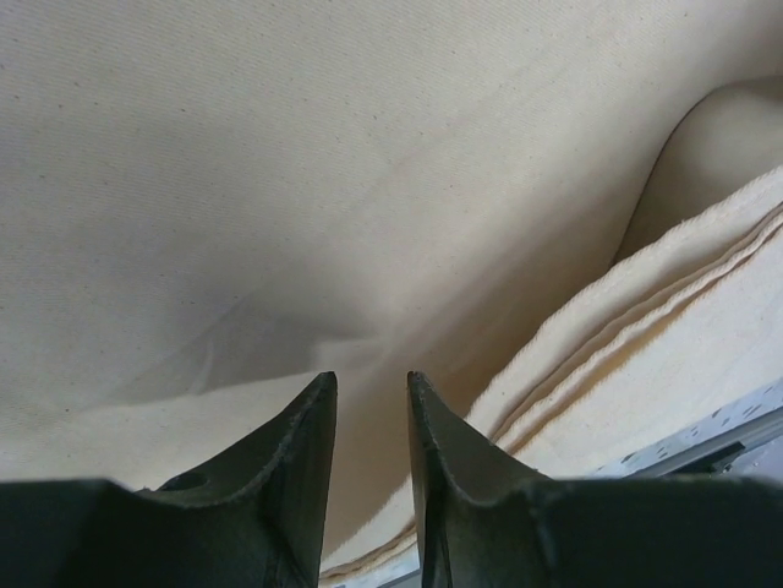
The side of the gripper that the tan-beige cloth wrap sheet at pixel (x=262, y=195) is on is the left.
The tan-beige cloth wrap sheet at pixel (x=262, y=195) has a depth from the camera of 11.4 centimeters.
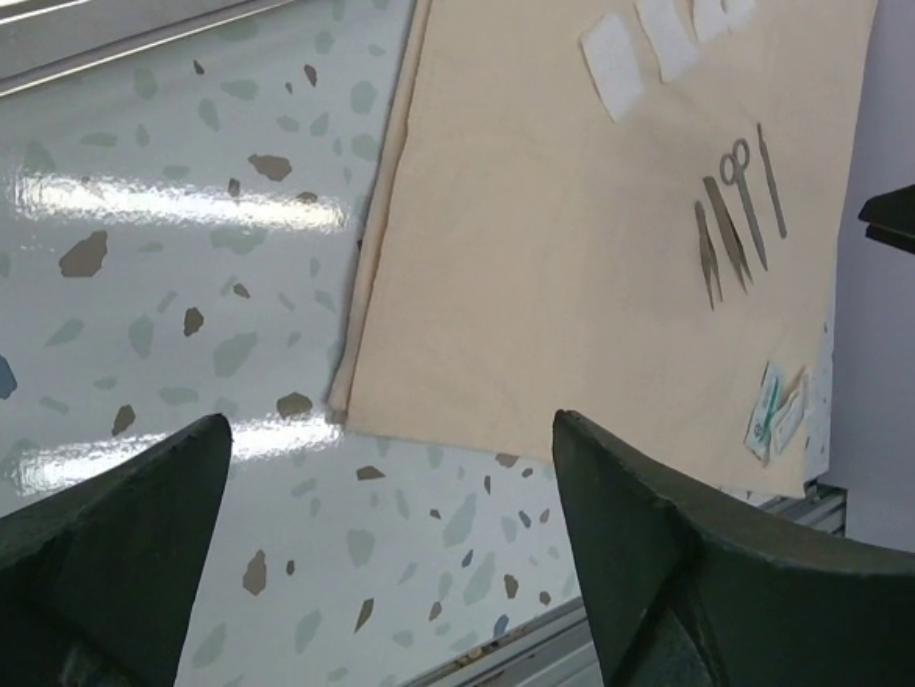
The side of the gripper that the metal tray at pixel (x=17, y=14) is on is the left.
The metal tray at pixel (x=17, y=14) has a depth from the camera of 21.8 centimeters.
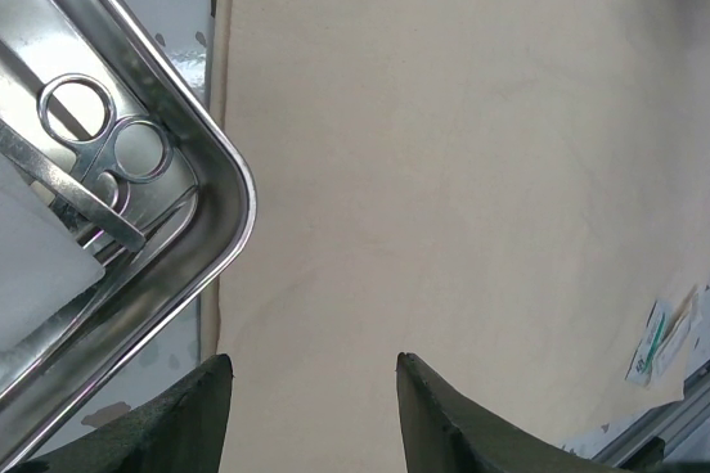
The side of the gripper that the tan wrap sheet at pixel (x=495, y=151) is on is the right.
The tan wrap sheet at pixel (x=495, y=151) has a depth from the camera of 33.2 centimeters.
